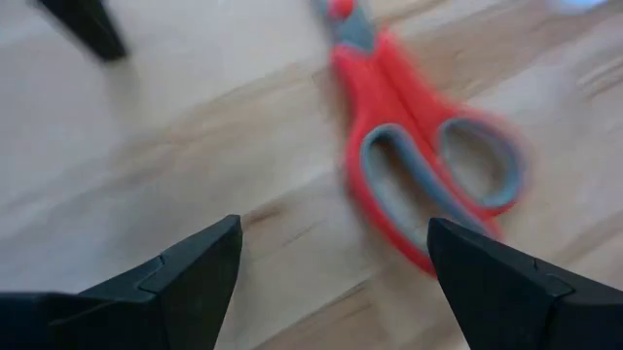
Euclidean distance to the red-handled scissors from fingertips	2.0 in
